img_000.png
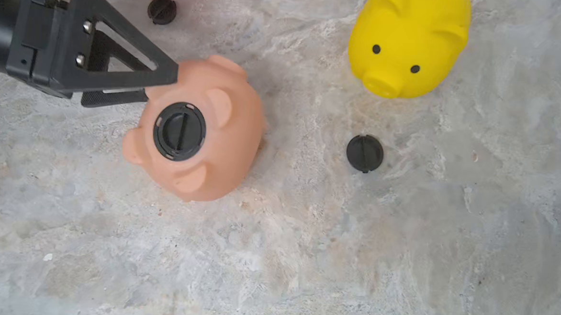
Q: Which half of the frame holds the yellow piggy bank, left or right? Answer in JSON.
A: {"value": "right"}
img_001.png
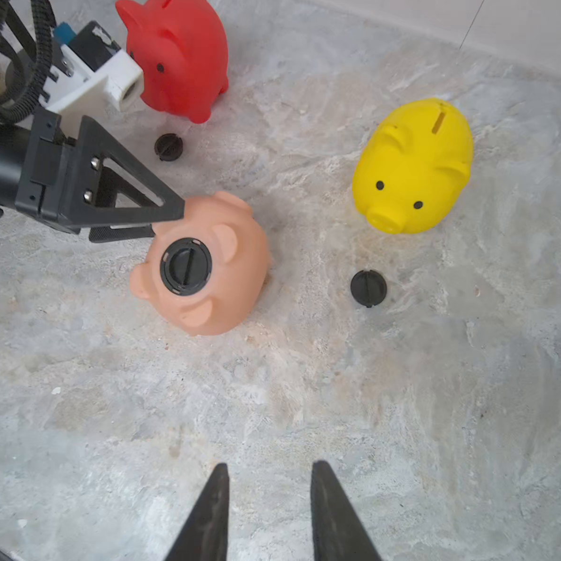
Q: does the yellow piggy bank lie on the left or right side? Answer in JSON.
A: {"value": "right"}
